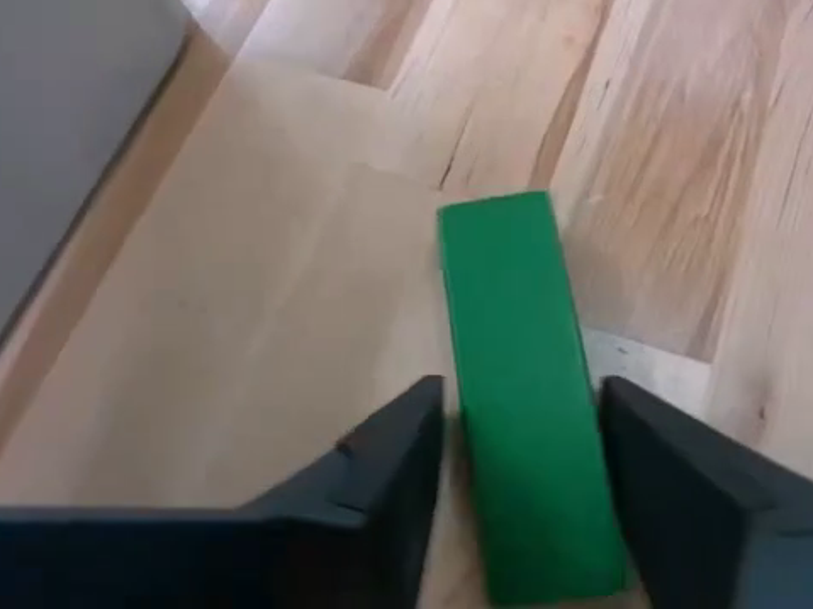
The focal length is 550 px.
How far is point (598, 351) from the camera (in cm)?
11.3
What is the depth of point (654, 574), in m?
0.083
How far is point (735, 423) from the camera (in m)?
0.107
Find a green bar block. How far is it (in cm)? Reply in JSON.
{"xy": [542, 496], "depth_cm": 9.2}
